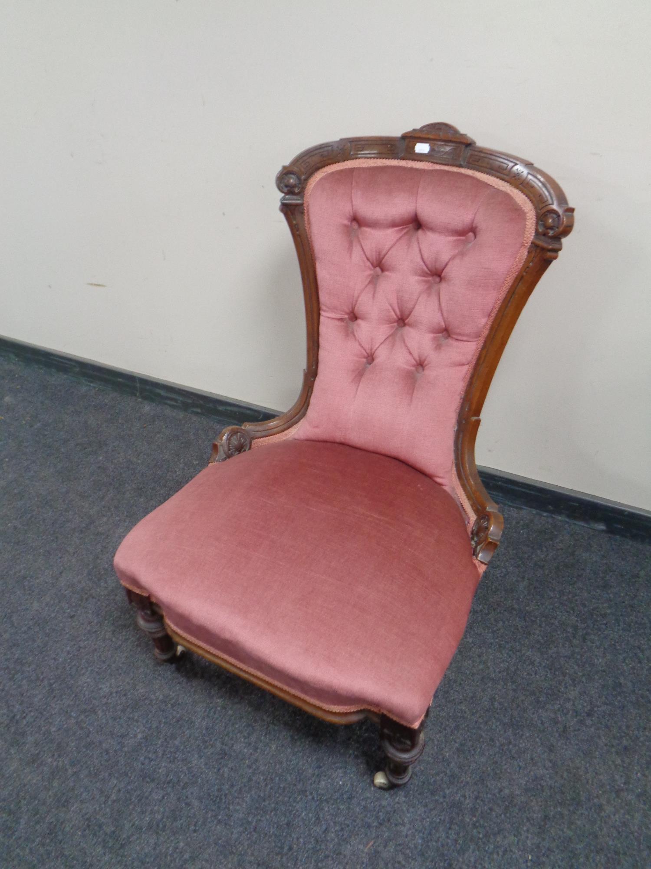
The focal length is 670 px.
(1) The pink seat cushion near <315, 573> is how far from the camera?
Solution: 36.6 inches
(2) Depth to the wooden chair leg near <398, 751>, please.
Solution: 37.3 inches
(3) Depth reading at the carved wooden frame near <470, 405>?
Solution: 41.7 inches
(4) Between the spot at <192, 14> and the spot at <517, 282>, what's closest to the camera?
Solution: the spot at <517, 282>
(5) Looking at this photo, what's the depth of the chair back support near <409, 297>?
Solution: 40.8 inches
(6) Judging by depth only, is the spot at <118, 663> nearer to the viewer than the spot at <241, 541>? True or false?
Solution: false
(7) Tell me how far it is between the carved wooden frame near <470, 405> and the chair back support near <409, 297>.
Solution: 7.7 inches
